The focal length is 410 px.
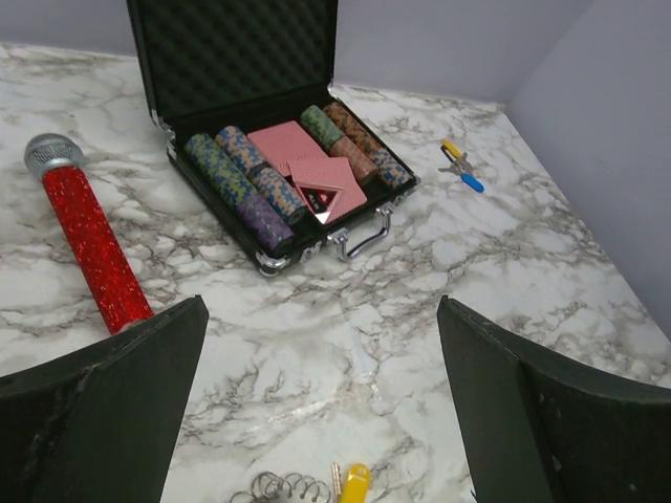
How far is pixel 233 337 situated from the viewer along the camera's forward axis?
41.9 cm

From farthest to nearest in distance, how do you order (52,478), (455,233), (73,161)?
(455,233)
(73,161)
(52,478)

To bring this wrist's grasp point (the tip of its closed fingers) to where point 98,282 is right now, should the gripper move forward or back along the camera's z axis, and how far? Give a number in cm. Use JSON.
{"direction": "forward", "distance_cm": 21.6}

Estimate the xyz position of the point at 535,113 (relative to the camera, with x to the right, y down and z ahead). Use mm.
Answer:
(449, -326, 928)

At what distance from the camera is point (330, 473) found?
1.258 feet

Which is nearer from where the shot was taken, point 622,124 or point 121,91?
point 121,91

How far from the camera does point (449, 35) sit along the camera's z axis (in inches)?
29.58

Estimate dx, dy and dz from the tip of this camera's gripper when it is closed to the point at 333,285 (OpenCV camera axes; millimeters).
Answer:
(1, 17, 353)

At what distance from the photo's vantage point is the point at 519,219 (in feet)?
2.402

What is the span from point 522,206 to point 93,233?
0.686 metres

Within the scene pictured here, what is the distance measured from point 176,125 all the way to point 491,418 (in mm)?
494

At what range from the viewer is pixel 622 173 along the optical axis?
78.4 centimetres

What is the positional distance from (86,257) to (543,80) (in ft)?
3.120

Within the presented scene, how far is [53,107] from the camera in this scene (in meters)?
0.489

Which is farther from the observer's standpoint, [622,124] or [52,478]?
[622,124]

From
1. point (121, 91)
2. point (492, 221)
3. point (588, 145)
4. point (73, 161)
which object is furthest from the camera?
point (588, 145)

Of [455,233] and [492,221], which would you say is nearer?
[455,233]

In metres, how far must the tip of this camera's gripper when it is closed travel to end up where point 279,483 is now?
0.285

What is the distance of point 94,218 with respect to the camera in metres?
0.392

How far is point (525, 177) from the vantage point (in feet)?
2.701

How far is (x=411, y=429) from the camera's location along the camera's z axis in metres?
0.438

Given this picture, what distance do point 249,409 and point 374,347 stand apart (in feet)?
0.523

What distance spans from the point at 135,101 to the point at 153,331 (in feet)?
1.767

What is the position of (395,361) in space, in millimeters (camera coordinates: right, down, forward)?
(67, 121, 477)

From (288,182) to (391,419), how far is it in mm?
315

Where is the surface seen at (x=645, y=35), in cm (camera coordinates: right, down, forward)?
(55.2, -39.8, 73.1)

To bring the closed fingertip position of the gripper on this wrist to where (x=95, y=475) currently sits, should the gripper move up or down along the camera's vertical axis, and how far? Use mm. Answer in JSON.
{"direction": "down", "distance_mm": 26}
